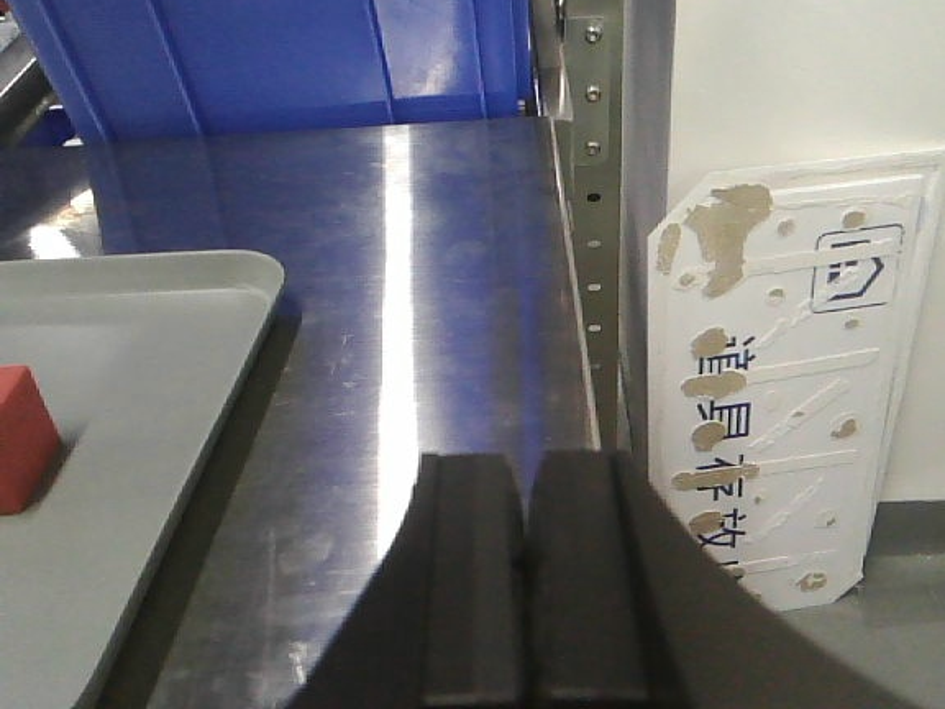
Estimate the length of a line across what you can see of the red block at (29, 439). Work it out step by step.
Real span ~ 4.4 cm
Edges: (29, 373), (29, 504)
Span in the image = 504 - 373 = 131 px
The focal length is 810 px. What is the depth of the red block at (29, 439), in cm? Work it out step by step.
Depth = focal length * real span / span in the image = 810 * 4.4 / 131 = 27.2 cm
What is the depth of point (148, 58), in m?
0.549
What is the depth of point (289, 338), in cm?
35.3
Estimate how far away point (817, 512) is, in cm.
102.9
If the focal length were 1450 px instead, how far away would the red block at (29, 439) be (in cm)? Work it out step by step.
Depth = focal length * real span / span in the image = 1450 * 4.4 / 131 = 48.7 cm
